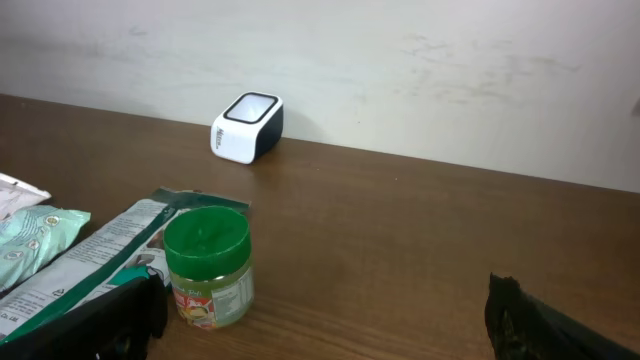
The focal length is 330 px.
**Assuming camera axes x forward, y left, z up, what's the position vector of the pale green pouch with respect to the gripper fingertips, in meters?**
(0.213, 0.266, -0.016)

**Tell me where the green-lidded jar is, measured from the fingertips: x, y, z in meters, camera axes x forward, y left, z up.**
(0.158, 0.085, -0.009)

